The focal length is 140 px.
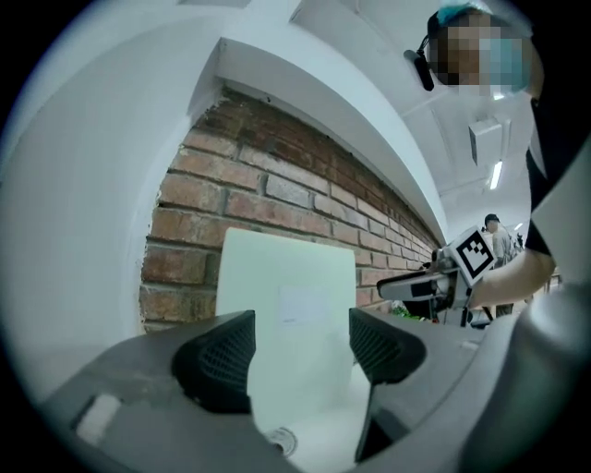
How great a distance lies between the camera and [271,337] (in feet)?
0.520

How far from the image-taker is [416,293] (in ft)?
0.500

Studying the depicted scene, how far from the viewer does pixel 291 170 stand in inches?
12.04

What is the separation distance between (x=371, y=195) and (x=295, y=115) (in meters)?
0.393

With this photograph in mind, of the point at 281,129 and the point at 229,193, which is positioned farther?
the point at 281,129

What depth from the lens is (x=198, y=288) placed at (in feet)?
0.571

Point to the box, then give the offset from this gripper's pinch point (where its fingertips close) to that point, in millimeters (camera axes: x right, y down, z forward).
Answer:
[287,306], offset (-25, 37, 69)

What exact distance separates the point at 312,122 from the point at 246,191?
1.108 feet

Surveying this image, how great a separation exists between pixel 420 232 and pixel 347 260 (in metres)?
1.077

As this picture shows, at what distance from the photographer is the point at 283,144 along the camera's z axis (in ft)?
1.001

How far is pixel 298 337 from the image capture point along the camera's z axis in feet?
0.585

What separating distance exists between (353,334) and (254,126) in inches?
16.22

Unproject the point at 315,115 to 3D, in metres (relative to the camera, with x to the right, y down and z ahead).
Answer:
(0.040, -0.333, 0.295)

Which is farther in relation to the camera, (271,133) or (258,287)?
(271,133)

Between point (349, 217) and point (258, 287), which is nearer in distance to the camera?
point (258, 287)

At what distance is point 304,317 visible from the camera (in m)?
0.189

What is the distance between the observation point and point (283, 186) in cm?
28.8

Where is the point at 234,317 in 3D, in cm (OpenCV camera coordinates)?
(-3.9, 4.5, 7.1)
